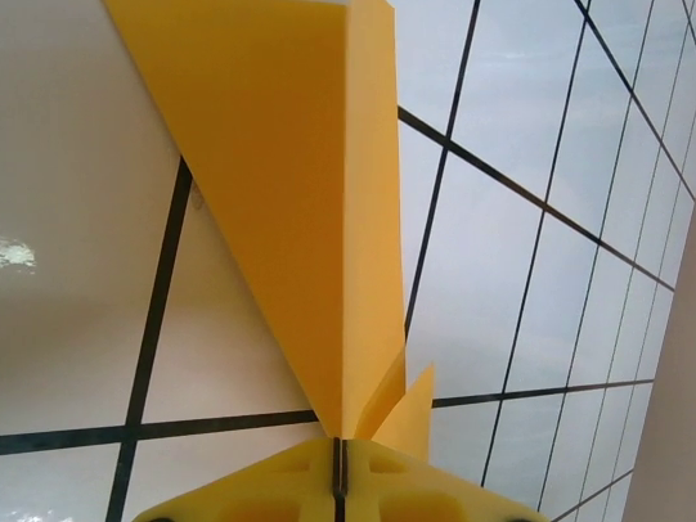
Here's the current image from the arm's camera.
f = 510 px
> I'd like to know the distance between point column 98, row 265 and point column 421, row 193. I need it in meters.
0.113 meters
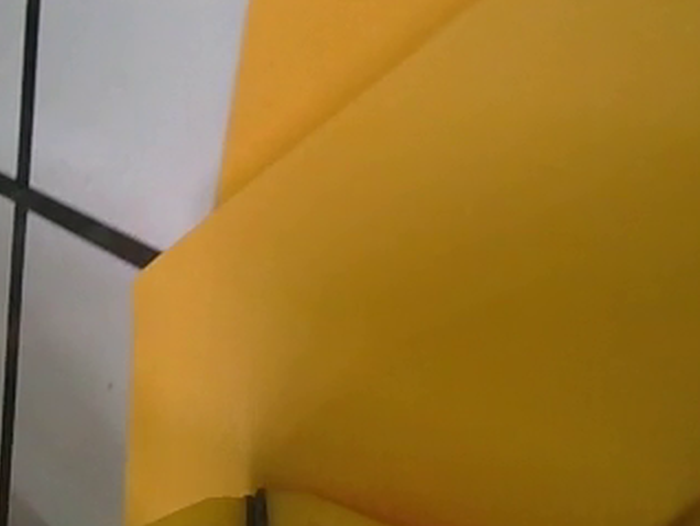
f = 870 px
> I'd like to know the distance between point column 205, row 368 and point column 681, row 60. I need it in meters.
0.057 meters
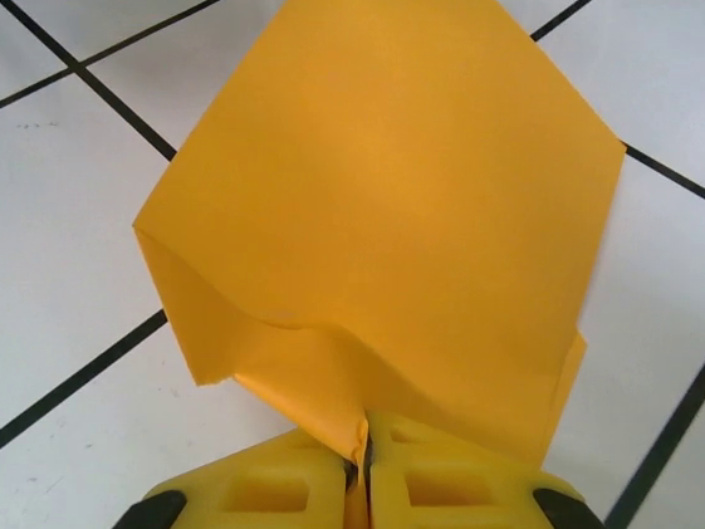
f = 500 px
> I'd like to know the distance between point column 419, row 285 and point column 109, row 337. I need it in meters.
0.075 meters
